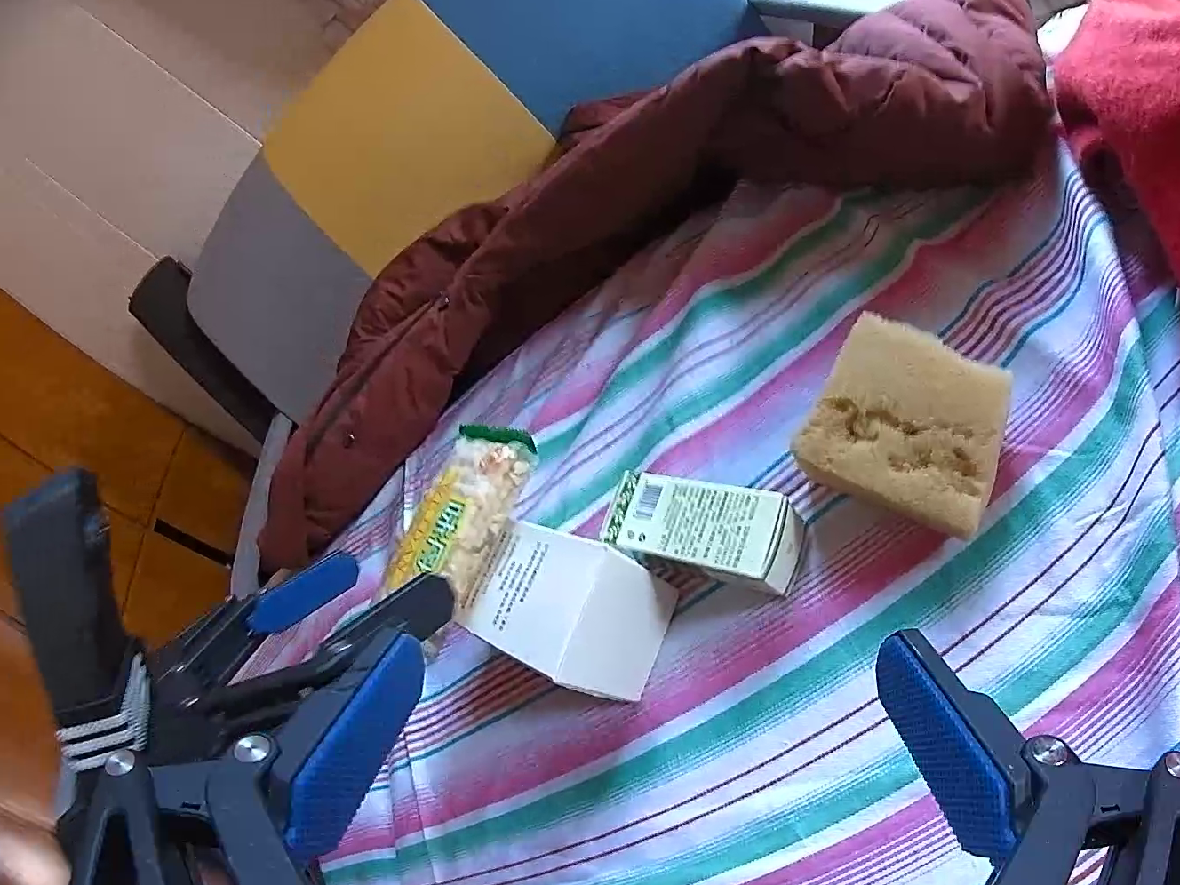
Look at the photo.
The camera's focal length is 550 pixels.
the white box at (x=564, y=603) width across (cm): 5.0
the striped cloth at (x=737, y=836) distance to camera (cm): 15.7
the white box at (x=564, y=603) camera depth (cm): 18.3
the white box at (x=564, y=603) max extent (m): 0.076
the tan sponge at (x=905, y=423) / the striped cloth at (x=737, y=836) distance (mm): 152
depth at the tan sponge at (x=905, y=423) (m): 0.165
